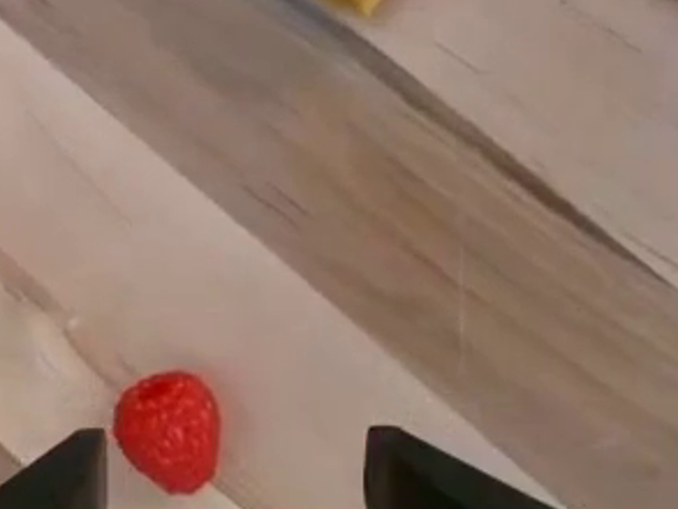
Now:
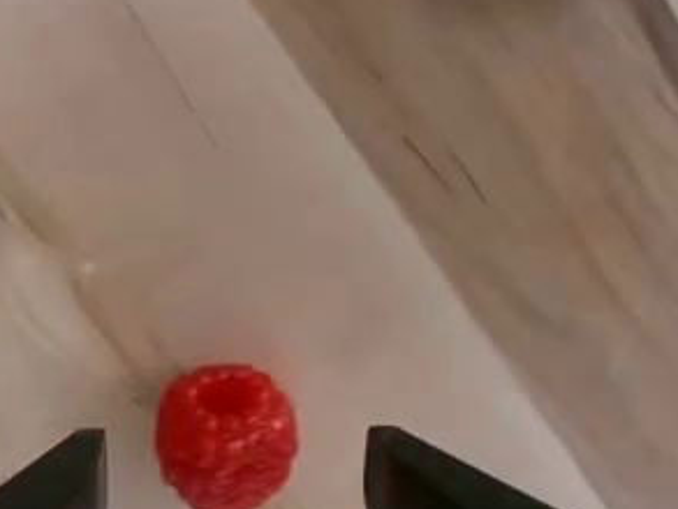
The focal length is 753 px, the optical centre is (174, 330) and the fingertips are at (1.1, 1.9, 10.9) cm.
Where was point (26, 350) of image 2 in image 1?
[48, 388]
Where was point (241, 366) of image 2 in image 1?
[175, 372]
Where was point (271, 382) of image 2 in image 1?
[197, 380]
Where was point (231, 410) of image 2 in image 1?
[152, 395]
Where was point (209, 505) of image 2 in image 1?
[167, 476]
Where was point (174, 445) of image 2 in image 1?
[124, 428]
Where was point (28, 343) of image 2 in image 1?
[48, 383]
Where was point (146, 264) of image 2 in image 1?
[108, 313]
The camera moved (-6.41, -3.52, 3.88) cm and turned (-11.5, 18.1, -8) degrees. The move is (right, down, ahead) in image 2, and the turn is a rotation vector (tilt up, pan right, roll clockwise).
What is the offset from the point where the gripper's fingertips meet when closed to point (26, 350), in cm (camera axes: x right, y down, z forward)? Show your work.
Same point in image 1: (48, 388)
Lens distortion: small
Corrected for the turn = (48, 388) rotated by (11.5, -18.1, 8) degrees = (-218, 195)
Shift in x = -218 - 26 = -244 px
Pixels from centre = -218 - 174 = -392 px
Depth = (focal length × move right - pixels from centre × move ahead) / shift = (753 × (-6.41) - (-392) × 3.88) / (-244) = (-4826.73 - (-1520.96)) / (-244) = -3305.77 / (-244) = 13.5 cm
Right of the camera = (x - centre x) × depth / focal length = (26 - 174) × 13.5 / 753 = -2.7 cm
Down from the camera = (y - centre y) × depth / focal length = (350 - 330) × 13.5 / 753 = 0.4 cm
Offset = (right, down, depth) - fingertips = (-2.7, 0.4, 13.5) - (1.1, 1.9, 10.9) = (-3.8, -1.5, 2.6) cm
Between the fingers? no
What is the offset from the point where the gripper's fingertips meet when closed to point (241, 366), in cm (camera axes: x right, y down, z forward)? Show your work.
Same point in image 1: (175, 372)
Lens distortion: small
Corrected for the turn = (175, 372) rotated by (11.5, -18.1, 8) degrees = (-68, 200)
Shift in x = -68 - 241 = -309 px
Pixels from centre = -68 - 174 = -242 px
Depth = (focal length × move right - pixels from centre × move ahead) / shift = (753 × (-6.41) - (-242) × 3.88) / (-309) = (-4826.73 - (-938.96)) / (-309) = -3887.77 / (-309) = 12.6 cm
Right of the camera = (x - centre x) × depth / focal length = (241 - 174) × 12.6 / 753 = 1.1 cm
Down from the camera = (y - centre y) × depth / focal length = (366 - 330) × 12.6 / 753 = 0.6 cm
Offset = (right, down, depth) - fingertips = (1.1, 0.6, 12.6) - (1.1, 1.9, 10.9) = (0.0, -1.3, 1.7) cm
Between the fingers? no
